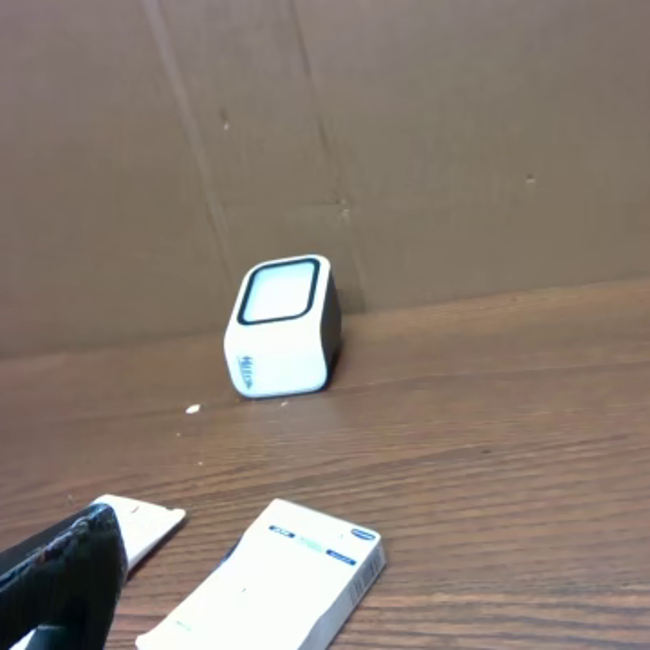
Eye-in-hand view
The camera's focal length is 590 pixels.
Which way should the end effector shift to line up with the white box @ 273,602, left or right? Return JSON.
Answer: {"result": "left"}
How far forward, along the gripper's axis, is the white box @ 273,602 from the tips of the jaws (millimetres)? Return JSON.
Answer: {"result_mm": 133}
